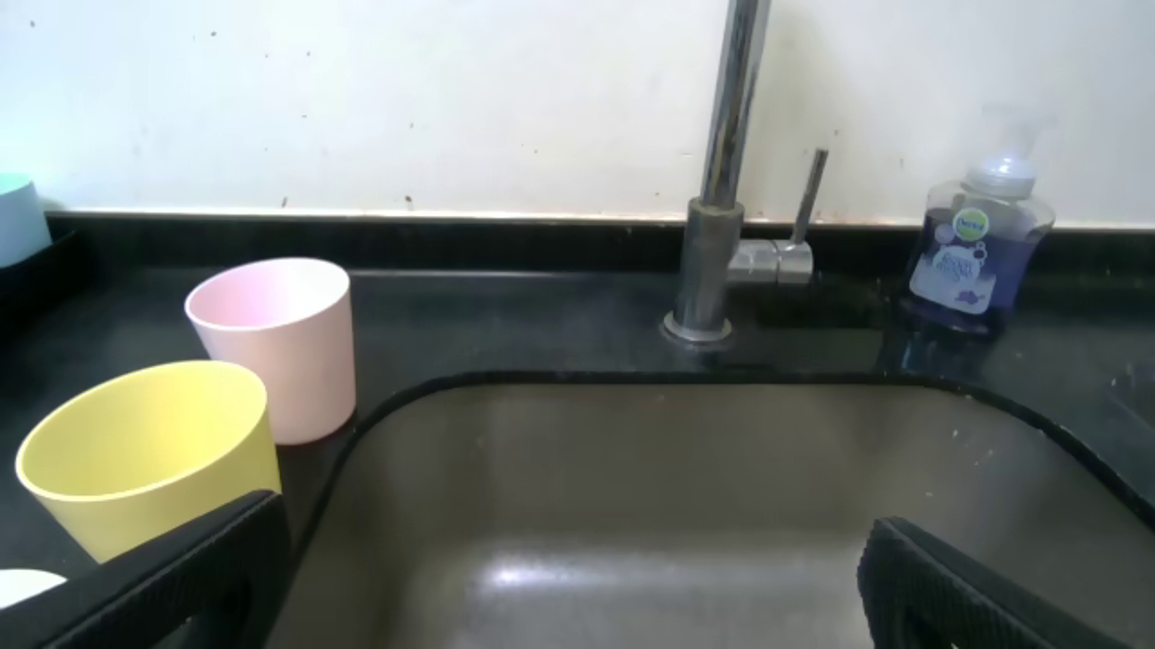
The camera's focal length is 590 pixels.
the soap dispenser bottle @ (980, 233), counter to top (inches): 5.6
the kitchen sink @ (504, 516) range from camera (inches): 17.4
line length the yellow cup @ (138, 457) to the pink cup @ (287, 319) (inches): 4.4
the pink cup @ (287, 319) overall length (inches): 3.9
